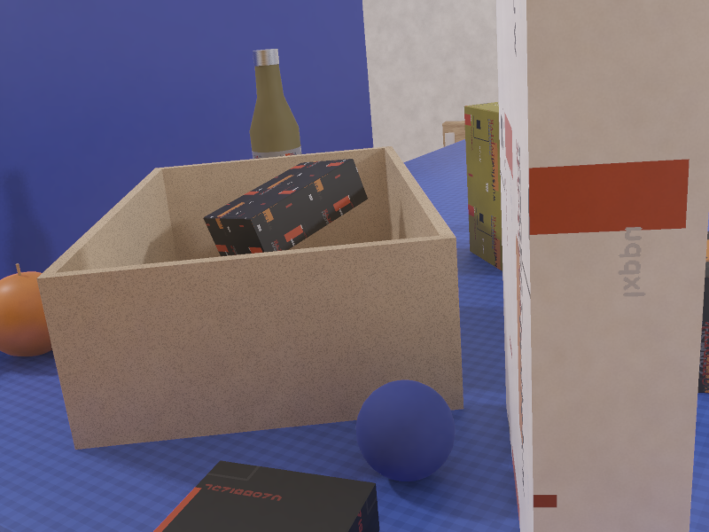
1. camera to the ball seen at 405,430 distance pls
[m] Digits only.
0.406
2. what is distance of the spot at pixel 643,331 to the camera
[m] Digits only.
0.254
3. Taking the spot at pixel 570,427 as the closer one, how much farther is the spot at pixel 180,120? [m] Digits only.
1.085
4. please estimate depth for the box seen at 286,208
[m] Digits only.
0.661
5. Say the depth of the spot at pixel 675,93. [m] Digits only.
0.229
